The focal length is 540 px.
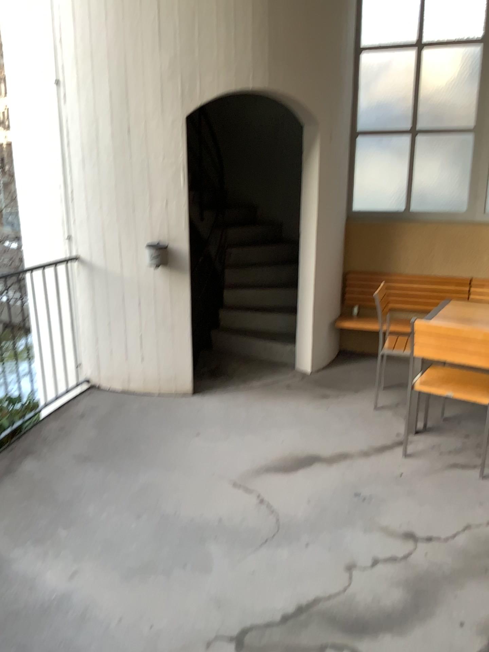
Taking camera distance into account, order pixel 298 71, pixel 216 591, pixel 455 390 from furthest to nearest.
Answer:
1. pixel 298 71
2. pixel 455 390
3. pixel 216 591

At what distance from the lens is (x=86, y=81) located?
144 inches

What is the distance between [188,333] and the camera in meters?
3.99

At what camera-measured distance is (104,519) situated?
258 cm

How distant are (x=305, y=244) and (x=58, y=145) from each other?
2031 millimetres

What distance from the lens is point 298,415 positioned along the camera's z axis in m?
3.79

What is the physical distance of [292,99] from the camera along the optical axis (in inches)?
153

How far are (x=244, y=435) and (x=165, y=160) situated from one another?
1.92m

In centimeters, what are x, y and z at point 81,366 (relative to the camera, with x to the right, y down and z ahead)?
(-129, 38, 429)

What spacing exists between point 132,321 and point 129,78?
166 centimetres

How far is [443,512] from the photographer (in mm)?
2658

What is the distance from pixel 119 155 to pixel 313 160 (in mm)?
1496

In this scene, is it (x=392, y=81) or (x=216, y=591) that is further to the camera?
(x=392, y=81)

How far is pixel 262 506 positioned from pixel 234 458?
51 centimetres

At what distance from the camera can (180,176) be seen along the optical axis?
3.70 metres

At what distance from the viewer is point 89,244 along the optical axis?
3945mm

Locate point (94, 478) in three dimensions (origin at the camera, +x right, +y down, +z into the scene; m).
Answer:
(-0.81, 0.87, 2.94)

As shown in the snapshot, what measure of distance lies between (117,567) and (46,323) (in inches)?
97.4

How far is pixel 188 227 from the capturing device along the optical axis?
3828mm

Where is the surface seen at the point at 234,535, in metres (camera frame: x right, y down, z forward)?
(-0.04, 1.00, 2.49)

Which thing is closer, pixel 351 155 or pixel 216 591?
pixel 216 591

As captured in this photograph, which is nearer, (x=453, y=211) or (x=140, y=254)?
(x=140, y=254)

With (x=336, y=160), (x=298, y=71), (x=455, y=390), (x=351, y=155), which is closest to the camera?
(x=455, y=390)
